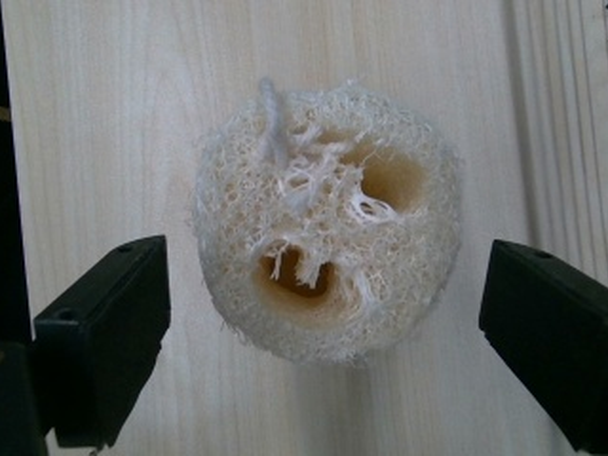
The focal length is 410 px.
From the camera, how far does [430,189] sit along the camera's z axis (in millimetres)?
90

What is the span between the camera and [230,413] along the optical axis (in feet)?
0.545

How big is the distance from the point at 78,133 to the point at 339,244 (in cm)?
13.5

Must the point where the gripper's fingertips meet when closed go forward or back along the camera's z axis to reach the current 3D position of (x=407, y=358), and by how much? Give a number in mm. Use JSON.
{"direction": "forward", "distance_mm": 53}

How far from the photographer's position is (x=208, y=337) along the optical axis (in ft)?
0.546

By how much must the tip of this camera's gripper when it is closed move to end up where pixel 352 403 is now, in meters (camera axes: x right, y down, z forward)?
(0.016, 0.064, 0.053)

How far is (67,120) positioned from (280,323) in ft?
0.457

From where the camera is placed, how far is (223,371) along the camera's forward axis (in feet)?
0.546

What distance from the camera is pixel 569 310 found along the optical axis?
7.3 cm

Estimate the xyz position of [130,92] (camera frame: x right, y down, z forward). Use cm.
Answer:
(-7.2, -5.7, 16.8)

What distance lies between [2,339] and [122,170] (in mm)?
184

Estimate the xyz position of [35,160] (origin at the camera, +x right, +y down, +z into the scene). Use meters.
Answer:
(-0.113, -0.028, 0.168)

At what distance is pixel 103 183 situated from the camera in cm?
16.8

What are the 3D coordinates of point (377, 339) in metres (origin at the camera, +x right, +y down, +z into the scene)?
(0.016, 0.025, 0.093)

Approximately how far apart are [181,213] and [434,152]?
0.361ft

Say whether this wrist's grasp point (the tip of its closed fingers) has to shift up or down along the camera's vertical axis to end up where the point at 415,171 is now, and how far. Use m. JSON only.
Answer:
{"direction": "up", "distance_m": 0.019}

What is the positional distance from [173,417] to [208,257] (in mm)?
111

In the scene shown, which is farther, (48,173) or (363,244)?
(48,173)

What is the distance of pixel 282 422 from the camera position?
0.544 feet

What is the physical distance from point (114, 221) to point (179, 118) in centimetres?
5.0

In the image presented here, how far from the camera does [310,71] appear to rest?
0.167 metres

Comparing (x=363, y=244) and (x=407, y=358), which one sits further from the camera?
(x=407, y=358)

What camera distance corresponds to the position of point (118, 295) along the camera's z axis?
7.2 cm

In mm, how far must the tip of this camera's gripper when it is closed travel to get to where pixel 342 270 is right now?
22

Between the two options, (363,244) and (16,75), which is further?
(16,75)
